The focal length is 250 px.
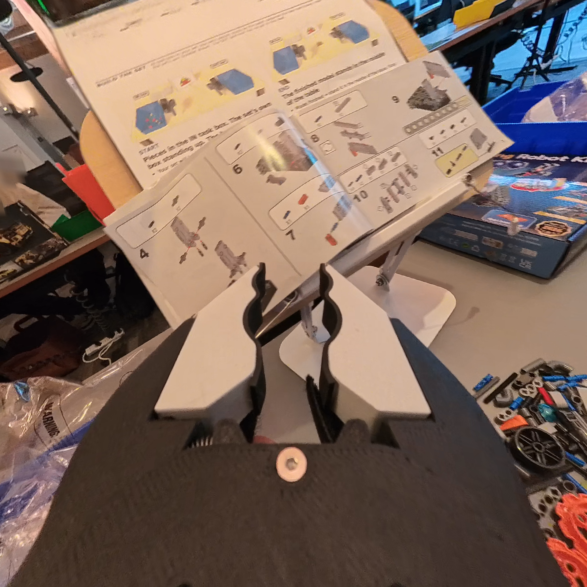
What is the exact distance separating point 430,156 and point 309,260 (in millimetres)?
166

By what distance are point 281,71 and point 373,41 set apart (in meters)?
0.102

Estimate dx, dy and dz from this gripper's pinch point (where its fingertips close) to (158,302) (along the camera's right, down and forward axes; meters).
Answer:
(-0.103, 0.022, 0.037)

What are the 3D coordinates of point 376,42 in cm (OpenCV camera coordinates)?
(8.2, -24.7, 24.3)

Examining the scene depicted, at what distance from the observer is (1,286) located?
119.6cm

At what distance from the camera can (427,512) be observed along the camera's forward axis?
0.043 metres

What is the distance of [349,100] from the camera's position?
226 mm

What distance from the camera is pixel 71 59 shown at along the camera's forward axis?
0.222 metres

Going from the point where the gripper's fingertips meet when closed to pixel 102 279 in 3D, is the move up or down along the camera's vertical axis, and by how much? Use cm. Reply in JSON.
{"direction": "up", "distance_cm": 9.1}

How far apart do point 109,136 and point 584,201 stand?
53.0cm

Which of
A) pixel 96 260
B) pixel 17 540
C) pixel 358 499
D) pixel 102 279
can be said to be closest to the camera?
pixel 358 499

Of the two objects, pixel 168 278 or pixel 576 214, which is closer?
pixel 168 278

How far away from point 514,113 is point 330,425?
30.93 inches

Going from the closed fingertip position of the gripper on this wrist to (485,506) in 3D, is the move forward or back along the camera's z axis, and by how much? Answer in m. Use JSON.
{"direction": "back", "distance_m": 0.105}

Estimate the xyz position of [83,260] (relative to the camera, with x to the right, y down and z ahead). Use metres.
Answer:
(-1.133, -0.179, 1.331)

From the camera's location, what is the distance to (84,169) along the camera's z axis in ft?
3.658

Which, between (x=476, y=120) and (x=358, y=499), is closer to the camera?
(x=358, y=499)

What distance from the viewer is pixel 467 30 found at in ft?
5.671

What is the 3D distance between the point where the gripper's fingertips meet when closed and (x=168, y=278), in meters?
0.101

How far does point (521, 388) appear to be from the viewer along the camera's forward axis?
9.69 inches

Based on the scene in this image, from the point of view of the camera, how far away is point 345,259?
191mm

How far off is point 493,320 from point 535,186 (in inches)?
8.81

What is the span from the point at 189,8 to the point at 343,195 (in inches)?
10.50

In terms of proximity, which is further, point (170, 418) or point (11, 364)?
point (11, 364)

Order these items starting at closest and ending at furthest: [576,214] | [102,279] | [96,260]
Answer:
[576,214], [96,260], [102,279]

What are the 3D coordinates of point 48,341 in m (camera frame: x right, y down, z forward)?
(-1.548, 0.306, 1.556)

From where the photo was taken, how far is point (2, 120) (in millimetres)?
4700
